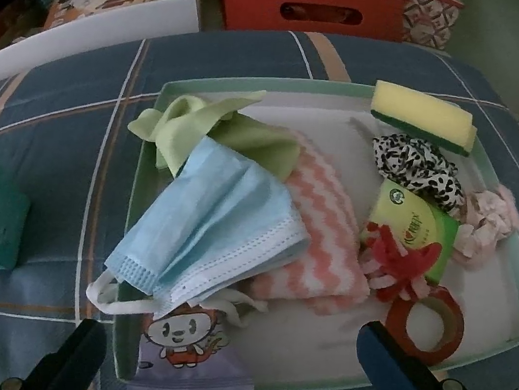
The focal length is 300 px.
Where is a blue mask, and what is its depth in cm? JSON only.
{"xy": [224, 225], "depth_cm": 14.6}
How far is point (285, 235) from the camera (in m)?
0.136
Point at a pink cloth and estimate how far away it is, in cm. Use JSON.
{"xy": [325, 276], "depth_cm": 15.0}
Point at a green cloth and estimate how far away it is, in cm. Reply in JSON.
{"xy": [192, 118], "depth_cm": 15.4}
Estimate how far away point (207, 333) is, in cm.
13.5
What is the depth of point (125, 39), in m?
0.376
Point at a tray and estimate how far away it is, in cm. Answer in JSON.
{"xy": [290, 349], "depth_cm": 16.9}
